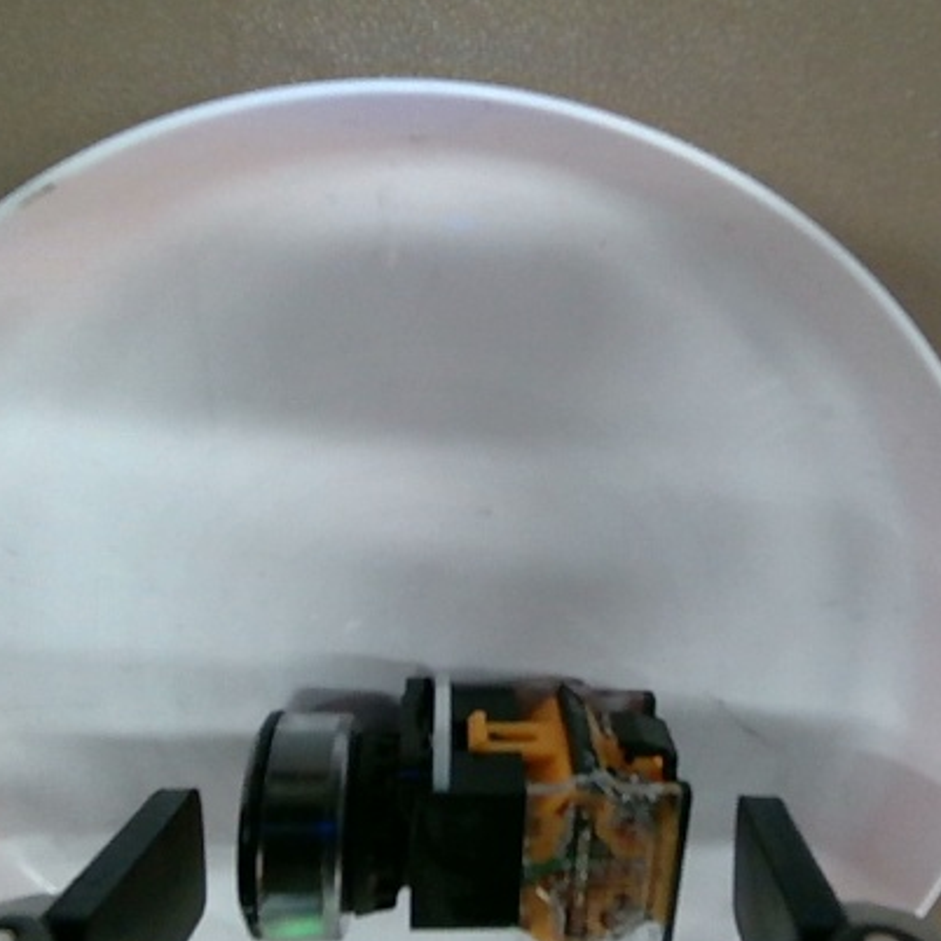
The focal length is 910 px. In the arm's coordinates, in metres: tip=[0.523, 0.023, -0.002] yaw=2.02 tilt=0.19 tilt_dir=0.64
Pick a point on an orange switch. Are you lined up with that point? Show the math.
Orange switch: pixel (485, 836)
Going straight down, the gripper lands at: (477, 817)
Offset right in the image ≈ 0.002 m
Offset up in the image ≈ 0.016 m (as if seen from straight overhead; perspective puts the point's pixel below the landing spot)
Image right, in the arm's axes = (cos(yaw), sin(yaw)) = (cos(2.02), sin(2.02)) = (-0.434, 0.901)
Image up, in the arm's axes = (-sin(yaw), cos(yaw)) = (-0.901, -0.434)
Move = offset right · image right + offset up · image up = 0.002 · (-0.434, 0.901) + 0.016 · (-0.901, -0.434) = (-0.015, -0.005) m
Target = tip + move = (0.523, 0.023) + (-0.015, -0.005) = (0.508, 0.018) m
Distance to move = √((-0.015)² + (-0.005)²) = 0.016 m
Lined up (within 0.02 m)? 0.016 < 0.02, so yes
